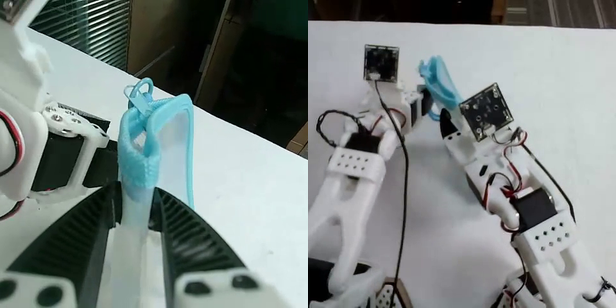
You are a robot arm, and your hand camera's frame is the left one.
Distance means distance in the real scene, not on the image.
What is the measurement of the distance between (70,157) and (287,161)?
38.0 cm

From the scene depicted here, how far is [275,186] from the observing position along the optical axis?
1.372ft

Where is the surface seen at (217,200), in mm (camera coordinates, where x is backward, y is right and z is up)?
(-384, 84, -61)

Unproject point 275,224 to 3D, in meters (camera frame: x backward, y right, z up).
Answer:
(-0.370, 0.154, -0.090)

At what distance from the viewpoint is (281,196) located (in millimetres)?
407

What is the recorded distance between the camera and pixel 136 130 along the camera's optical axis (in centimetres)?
15.3

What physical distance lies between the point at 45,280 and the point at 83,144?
123 millimetres

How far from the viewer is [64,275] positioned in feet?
0.276

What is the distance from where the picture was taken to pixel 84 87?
516 millimetres

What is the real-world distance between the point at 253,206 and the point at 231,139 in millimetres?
131

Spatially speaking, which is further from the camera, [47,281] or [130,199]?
[130,199]

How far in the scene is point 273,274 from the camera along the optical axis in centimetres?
32.2

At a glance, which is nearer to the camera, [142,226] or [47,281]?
[47,281]

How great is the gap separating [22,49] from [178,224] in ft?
0.390

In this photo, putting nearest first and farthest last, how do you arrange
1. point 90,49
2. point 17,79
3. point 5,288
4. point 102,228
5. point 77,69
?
point 5,288 → point 102,228 → point 17,79 → point 77,69 → point 90,49

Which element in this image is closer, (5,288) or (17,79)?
(5,288)

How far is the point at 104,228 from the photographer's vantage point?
117mm

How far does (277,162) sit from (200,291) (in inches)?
16.53

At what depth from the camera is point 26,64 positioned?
15.1 cm

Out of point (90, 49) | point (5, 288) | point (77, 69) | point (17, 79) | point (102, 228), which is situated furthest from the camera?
point (90, 49)

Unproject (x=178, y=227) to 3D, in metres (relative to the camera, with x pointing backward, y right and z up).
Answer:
(-0.109, 0.009, -0.028)

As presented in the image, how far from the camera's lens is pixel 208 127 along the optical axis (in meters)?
0.490

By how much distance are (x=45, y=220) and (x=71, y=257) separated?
25.2 centimetres
